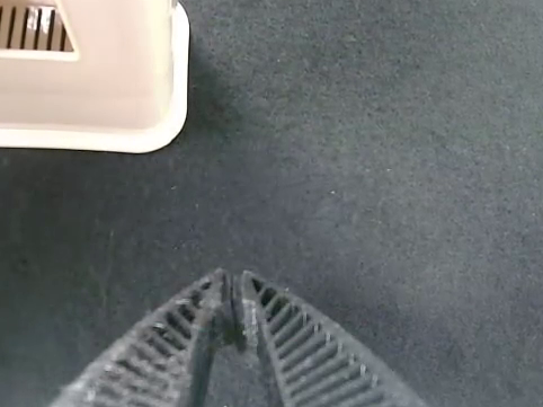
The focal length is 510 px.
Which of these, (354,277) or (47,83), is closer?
(47,83)

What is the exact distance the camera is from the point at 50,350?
0.159m

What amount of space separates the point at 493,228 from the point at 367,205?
49 mm

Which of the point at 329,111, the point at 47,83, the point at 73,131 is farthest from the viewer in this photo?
the point at 329,111

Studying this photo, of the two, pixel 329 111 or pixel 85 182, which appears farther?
pixel 329 111

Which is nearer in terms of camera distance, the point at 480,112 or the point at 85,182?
the point at 85,182

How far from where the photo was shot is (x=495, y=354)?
0.582 feet

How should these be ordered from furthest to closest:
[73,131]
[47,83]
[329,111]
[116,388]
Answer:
[329,111] > [73,131] > [47,83] > [116,388]

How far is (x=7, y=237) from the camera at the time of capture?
0.167 meters

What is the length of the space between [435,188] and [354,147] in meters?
0.034

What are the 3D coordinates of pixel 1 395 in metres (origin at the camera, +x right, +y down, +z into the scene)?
(-0.081, 0.058, 0.153)

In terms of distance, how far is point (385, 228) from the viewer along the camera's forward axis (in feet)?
0.611

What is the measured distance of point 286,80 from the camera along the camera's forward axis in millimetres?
200

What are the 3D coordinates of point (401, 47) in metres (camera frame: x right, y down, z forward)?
(0.053, -0.064, 0.212)

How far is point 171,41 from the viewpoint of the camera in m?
0.151

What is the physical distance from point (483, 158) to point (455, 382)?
86 millimetres

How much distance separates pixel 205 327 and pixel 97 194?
0.085 meters

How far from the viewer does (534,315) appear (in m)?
0.184

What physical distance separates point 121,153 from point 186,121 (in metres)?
0.026

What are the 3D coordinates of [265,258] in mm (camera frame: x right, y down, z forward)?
(-2, 19, 177)

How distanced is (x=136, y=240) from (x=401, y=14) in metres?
0.143

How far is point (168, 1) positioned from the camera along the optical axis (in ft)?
0.442

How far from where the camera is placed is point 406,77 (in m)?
0.208
